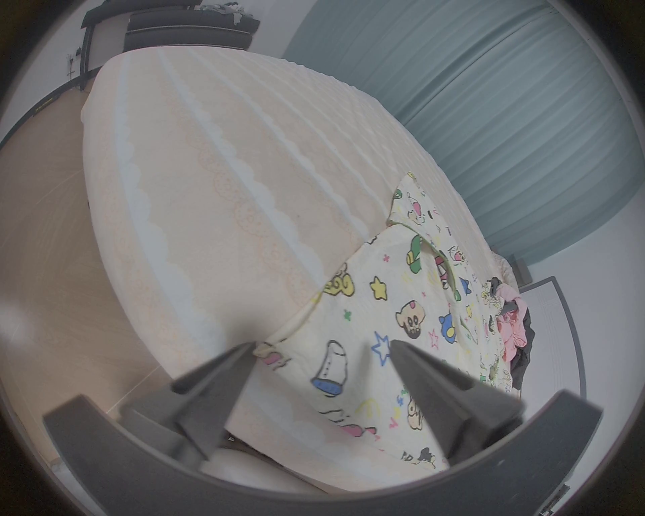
What is the depth value of the spot at pixel (321, 373)? In mm, please.
Answer: Approx. 94mm
Please compare the spot at pixel (273, 133) and the spot at pixel (348, 325) and say which is nearer to the camera.
Answer: The spot at pixel (348, 325)
Can you tell me which is farther away, the spot at pixel (301, 290) or the spot at pixel (291, 184)?
Answer: The spot at pixel (291, 184)
What's the distance from my viewpoint to the spot at pixel (422, 306)? In mm, please.
Answer: Approx. 169mm
I'm wondering how far the spot at pixel (321, 373) is from the spot at pixel (401, 235). In mm, please.
Answer: Approx. 160mm
Tell me the distance from the camera to the spot at pixel (401, 235). In mm, please.
Answer: Approx. 185mm
Estimate the distance that separates the spot at pixel (348, 325) and the spot at pixel (273, 133). In mm, please.
Answer: Approx. 203mm
